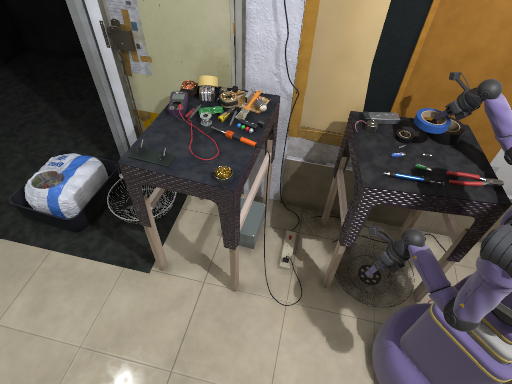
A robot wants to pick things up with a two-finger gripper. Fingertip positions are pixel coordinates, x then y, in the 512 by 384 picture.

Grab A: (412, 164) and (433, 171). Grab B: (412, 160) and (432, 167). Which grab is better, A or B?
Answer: A

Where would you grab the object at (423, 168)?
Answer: [[409, 165], [436, 172]]

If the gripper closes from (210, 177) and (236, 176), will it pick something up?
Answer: Yes

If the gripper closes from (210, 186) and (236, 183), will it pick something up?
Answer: No

